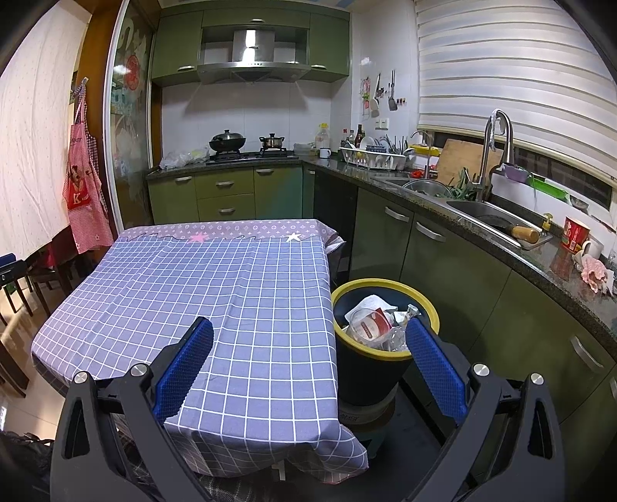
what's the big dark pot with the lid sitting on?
the stove
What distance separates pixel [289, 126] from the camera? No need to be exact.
2126 mm.
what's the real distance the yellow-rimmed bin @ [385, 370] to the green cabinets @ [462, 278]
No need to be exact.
388 mm.
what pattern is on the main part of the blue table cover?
checked
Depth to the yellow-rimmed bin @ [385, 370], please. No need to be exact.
388 mm.
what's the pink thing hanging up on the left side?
an apron
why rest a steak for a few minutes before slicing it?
Resting helps the meat hold onto its juices when you cut it.
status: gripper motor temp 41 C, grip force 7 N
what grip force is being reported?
The reported grip force is 7 N.
